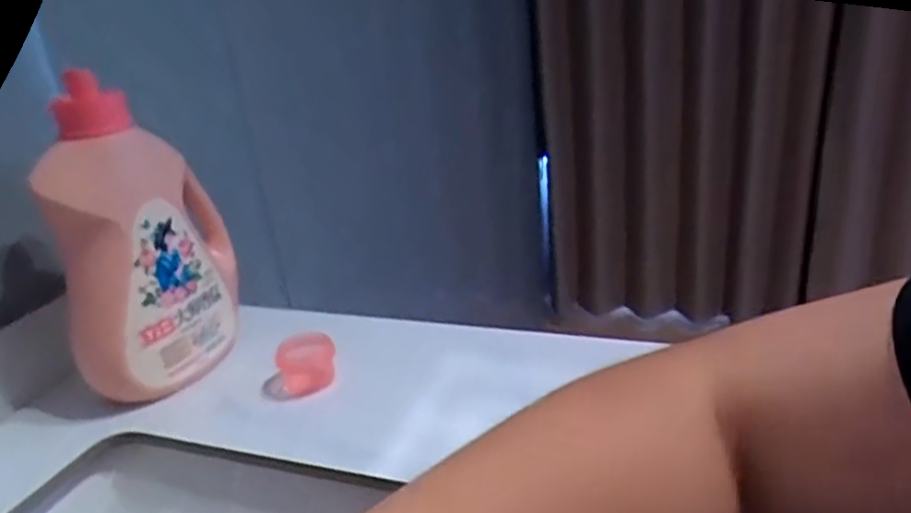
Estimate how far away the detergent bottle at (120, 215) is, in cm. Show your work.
Edge pixels: (81, 69), (164, 397)
Real size ≈ 25.1 cm
Size in pixels = sqrt((164 - 81)^2 + (397 - 69)^2) = 338 px
Focal length ≈ 660 px
Distance = focal length * real size / size in pixels = 660 * 25.1 / 338 = 49.0 cm
